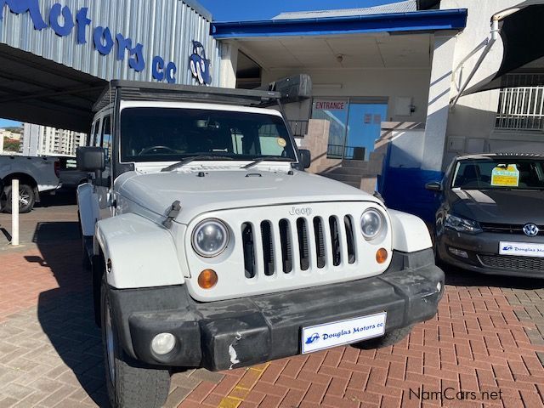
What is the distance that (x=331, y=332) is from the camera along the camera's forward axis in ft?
8.09

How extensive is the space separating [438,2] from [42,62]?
985cm

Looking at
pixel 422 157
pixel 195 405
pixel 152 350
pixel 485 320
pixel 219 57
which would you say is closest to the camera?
pixel 152 350

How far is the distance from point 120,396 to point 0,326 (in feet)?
6.81

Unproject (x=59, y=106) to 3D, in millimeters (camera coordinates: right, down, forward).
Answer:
(-7700, -3520, 16188)

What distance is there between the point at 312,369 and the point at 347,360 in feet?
1.02

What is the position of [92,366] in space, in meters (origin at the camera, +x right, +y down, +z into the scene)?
(-1.29, 1.17, 3.21)

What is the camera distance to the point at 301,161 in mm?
4180

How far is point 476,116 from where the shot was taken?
11352 mm

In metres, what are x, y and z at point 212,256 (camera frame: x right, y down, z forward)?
(-0.32, 0.28, 2.44)

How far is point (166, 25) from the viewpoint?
10.8 m

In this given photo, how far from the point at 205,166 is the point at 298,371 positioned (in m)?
1.73

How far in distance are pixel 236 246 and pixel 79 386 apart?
4.96 feet

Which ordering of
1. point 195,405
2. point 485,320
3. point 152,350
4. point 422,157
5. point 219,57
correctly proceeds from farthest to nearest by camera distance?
point 219,57, point 422,157, point 485,320, point 195,405, point 152,350

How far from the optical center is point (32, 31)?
25.5 ft

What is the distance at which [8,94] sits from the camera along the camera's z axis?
14.1m

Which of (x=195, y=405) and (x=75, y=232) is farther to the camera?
(x=75, y=232)

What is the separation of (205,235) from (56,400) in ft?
4.76

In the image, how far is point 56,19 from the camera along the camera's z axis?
26.5 ft

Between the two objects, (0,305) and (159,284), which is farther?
(0,305)

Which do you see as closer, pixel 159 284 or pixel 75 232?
pixel 159 284

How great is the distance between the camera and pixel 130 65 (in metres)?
10.1

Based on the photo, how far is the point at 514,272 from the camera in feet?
16.2
